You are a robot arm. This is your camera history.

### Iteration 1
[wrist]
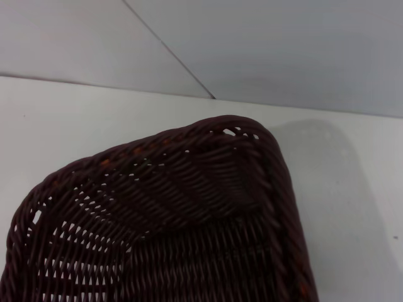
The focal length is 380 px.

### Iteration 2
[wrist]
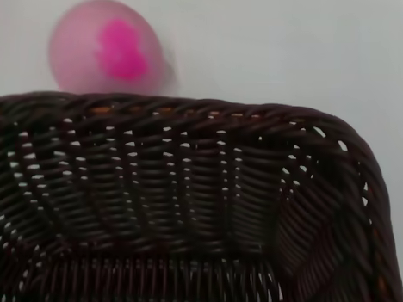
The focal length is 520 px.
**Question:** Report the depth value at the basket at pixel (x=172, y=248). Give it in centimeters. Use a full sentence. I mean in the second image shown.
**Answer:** The basket at pixel (x=172, y=248) has a depth from the camera of 34.2 cm.

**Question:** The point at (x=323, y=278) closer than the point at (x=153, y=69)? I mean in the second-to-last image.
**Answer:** Yes.

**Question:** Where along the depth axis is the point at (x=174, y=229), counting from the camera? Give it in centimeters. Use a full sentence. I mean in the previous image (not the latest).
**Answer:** Looking through the camera, the point at (x=174, y=229) is about 32.8 cm away.

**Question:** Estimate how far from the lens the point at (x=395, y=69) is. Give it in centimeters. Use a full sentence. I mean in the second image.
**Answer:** Seen from the camera, the point at (x=395, y=69) lies at a depth of 39.5 cm.

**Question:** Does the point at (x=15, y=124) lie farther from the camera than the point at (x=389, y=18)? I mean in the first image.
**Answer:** Yes.

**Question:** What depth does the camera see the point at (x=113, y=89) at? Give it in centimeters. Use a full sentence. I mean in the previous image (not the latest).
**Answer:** The camera sees the point at (x=113, y=89) at a depth of 42.7 cm.

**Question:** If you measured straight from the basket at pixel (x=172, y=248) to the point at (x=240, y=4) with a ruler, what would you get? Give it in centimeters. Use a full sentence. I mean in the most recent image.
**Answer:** The distance separating the basket at pixel (x=172, y=248) and the point at (x=240, y=4) is roughly 20.2 cm.

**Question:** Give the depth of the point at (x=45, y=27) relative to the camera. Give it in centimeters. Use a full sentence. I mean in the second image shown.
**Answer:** In camera coordinates, the point at (x=45, y=27) has a depth of 39.7 cm.

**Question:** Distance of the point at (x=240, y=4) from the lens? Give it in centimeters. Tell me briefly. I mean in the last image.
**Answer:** The scene depth at the point at (x=240, y=4) is 41.8 cm.

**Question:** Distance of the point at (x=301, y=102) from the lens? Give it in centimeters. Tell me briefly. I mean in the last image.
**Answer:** The point at (x=301, y=102) is at a depth of 37.4 cm.

